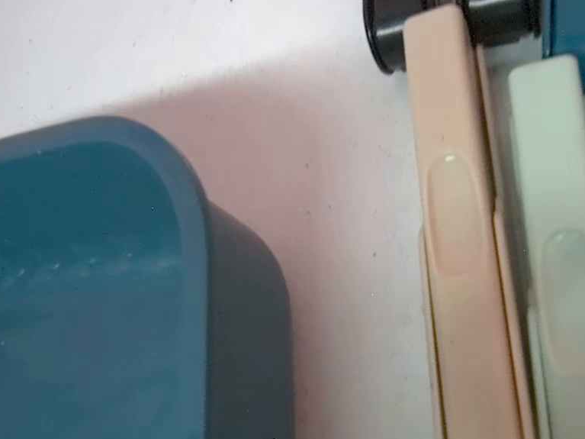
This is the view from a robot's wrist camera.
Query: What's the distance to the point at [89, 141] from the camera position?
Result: approximately 17.4 cm
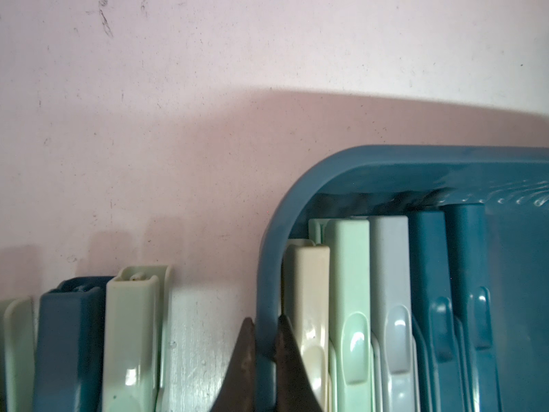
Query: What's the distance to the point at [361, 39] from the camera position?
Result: approximately 18.0 cm
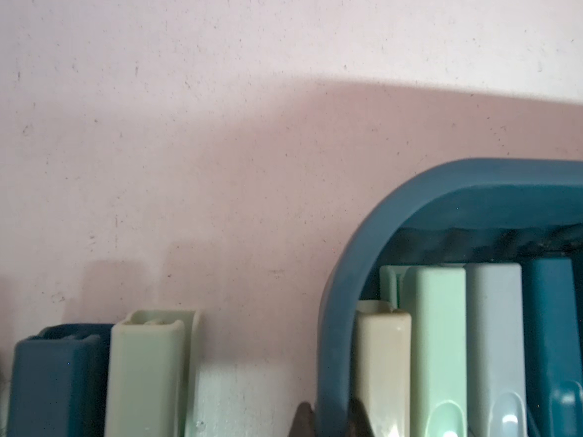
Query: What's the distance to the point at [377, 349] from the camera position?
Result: approximately 11.1 cm
